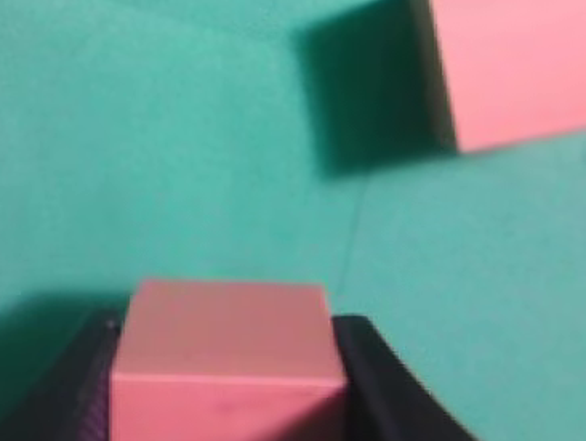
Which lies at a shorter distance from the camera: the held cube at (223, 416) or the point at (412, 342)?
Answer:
The closer one is the held cube at (223, 416).
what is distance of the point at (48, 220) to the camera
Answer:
That's 163 millimetres.
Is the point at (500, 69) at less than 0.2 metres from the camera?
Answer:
Yes
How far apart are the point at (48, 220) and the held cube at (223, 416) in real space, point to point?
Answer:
approx 77 millimetres
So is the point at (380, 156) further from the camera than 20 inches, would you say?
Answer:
No
